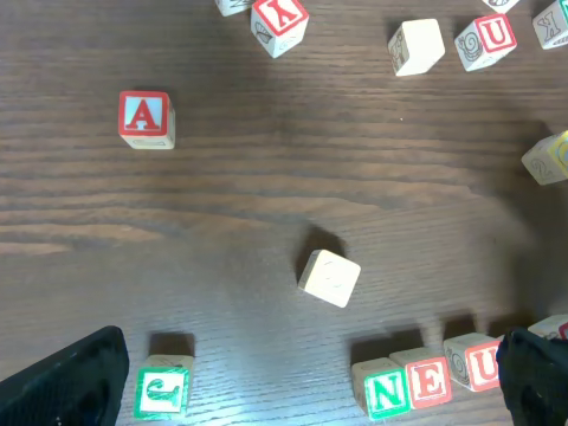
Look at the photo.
Prompt: The green-lettered cube @ [162, 391] is how far from the camera?
Response: approximately 228 mm

Prompt: I'm about to grab the plain-faced cube @ [330, 278]. How wide is it?
Response: approximately 36 mm

Prompt: please estimate depth for the plain-faced cube @ [330, 278]
Response: approximately 255 mm

